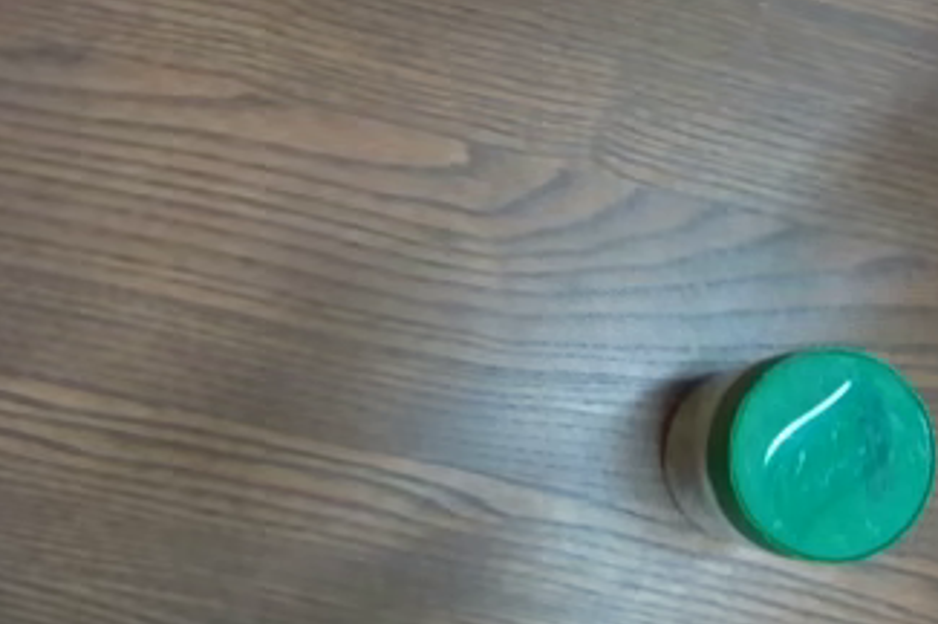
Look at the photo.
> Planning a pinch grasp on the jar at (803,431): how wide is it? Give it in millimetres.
Looks like 61 millimetres.
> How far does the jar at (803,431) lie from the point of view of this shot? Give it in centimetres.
28 centimetres from the camera.
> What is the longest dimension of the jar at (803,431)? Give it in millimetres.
It's 91 millimetres long.
